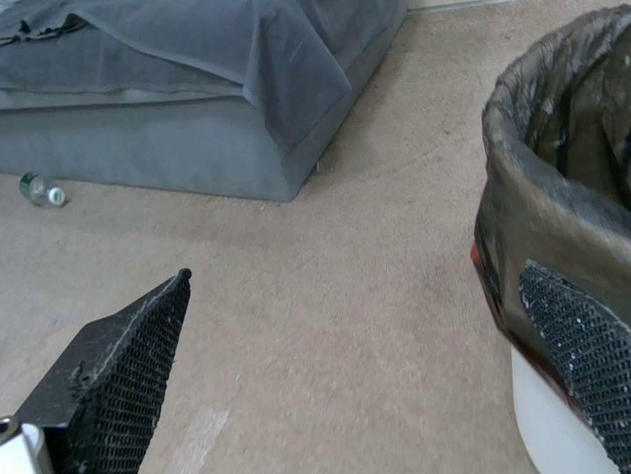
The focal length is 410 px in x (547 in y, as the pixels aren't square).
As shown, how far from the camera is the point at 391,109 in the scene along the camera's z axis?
3.114 ft

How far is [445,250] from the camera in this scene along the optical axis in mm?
630

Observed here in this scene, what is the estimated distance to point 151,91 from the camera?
0.799 meters

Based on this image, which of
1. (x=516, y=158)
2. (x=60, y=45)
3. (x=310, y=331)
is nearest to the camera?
(x=516, y=158)

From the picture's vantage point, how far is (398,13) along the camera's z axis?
3.950 ft

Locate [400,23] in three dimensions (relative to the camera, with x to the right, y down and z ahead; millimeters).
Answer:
(260, -487, 1240)

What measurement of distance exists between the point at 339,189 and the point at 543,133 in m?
0.469

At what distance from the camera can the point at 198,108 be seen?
0.792 meters

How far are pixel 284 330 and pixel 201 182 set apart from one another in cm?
41.1

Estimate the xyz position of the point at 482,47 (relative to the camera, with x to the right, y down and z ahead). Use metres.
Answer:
(0.426, -0.361, 1.027)

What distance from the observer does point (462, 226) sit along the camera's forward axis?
2.140 feet

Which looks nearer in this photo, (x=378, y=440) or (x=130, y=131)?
(x=378, y=440)

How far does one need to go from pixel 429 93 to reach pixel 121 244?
0.735m

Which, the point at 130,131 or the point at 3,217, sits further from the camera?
the point at 3,217

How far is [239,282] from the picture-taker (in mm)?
709

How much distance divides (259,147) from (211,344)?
0.294 meters

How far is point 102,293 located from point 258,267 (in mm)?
321

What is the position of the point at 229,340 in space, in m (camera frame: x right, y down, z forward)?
(-0.132, 0.119, 0.630)

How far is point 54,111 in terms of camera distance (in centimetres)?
101.4

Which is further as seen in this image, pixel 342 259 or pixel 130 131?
pixel 130 131

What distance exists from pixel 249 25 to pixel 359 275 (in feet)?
1.117

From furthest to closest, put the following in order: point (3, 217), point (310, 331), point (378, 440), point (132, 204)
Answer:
point (3, 217) → point (132, 204) → point (310, 331) → point (378, 440)

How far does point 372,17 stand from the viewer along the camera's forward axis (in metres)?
0.903
